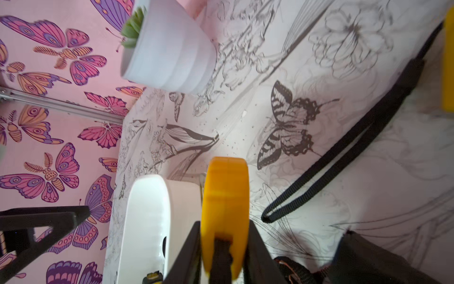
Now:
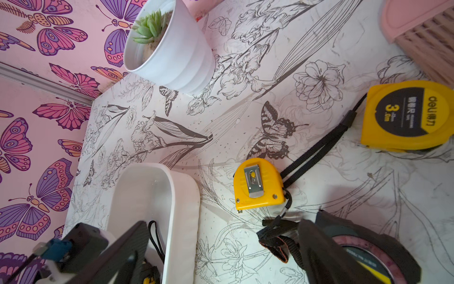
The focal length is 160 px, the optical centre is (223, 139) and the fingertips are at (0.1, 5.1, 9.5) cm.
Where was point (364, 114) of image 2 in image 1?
[443, 59]
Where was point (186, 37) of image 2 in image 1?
[170, 28]
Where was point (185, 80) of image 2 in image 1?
[182, 78]
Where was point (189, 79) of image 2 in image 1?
[186, 76]
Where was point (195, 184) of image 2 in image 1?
[200, 193]
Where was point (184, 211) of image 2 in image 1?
[185, 223]
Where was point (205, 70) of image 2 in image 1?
[203, 63]
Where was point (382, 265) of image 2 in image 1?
out of view
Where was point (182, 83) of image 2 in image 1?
[179, 82]
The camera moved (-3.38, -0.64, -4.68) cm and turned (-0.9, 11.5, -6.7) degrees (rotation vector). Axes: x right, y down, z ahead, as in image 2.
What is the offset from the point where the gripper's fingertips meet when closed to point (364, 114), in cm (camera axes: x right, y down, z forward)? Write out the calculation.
Match in image 1: (443, 59)
Lens distortion: small
Corrected for the turn = (443, 59) rotated by (0.9, -11.5, 6.7) degrees = (376, 92)
Shift in y = 92 - 114 = -22 px
Pixels from centre = 92 - 139 = -47 px
Depth = (focal length * move down - pixels from centre * move ahead) / shift = (160 * (-0.64) - (-47) * (-4.68)) / (-22) = (-102.4 - 219.96) / (-22) = -322.36 / (-22) = 14.7 cm
Right of the camera ~ 13.1 cm
Down from the camera ~ -2.1 cm
From the fingertips = (right, down, depth) - fingertips = (13.1, -2.1, 14.7) - (0.1, 5.1, 9.5) = (13.0, -7.2, 5.2) cm
Between the fingers? no
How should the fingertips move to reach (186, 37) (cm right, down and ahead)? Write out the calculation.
Match in image 1: (170, 28)
Lens distortion: small
Corrected for the turn = (170, 28) rotated by (0.9, -11.5, 6.7) degrees = (146, 7)
Shift in x = 146 - 186 = -40 px
Pixels from centre = 146 - 223 = -77 px
Depth = (focal length * move right - pixels from centre * move ahead) / shift = (160 * (-3.38) - (-77) * (-4.68)) / (-40) = (-540.8 - 360.36) / (-40) = -901.16 / (-40) = 22.5 cm
Right of the camera ~ -5.1 cm
Down from the camera ~ -13.4 cm
From the fingertips = (right, down, depth) - fingertips = (-5.1, -13.4, 22.5) - (0.1, 5.1, 9.5) = (-5.2, -18.5, 13.0) cm
Between the fingers? no
